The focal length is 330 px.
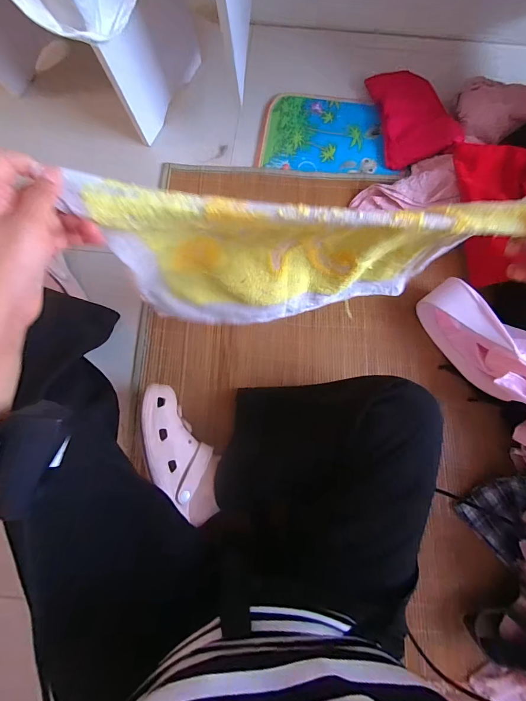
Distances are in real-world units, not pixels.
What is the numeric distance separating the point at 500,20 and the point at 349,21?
390 mm

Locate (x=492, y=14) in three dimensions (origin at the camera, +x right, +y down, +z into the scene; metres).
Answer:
(0.576, -0.844, 0.704)

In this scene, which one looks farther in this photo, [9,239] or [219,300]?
[219,300]

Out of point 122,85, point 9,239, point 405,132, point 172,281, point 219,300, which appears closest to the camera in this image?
point 9,239

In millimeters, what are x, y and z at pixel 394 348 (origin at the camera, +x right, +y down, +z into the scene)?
(248, -11, 616)

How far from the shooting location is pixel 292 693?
0.770ft

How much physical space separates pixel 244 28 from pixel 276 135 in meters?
0.20

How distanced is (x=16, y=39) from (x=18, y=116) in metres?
0.16

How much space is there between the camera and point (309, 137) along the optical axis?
678 millimetres

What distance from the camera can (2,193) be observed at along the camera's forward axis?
22.0 centimetres

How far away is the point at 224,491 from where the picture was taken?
1.948 ft

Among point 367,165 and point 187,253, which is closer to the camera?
point 187,253

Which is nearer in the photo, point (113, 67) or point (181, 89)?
point (113, 67)

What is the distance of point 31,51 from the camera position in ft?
2.28

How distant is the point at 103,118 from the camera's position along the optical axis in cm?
87.7

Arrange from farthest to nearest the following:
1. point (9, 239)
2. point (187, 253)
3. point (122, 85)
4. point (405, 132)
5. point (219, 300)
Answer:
point (405, 132) → point (122, 85) → point (219, 300) → point (187, 253) → point (9, 239)

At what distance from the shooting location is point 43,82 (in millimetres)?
753

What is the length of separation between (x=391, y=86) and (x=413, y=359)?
623 millimetres

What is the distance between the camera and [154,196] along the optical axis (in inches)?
9.60

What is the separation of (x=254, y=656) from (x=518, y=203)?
0.38 meters

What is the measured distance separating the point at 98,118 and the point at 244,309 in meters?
0.80

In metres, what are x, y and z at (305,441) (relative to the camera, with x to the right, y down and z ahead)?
(0.080, 0.155, 0.621)

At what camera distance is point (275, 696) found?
0.772 feet
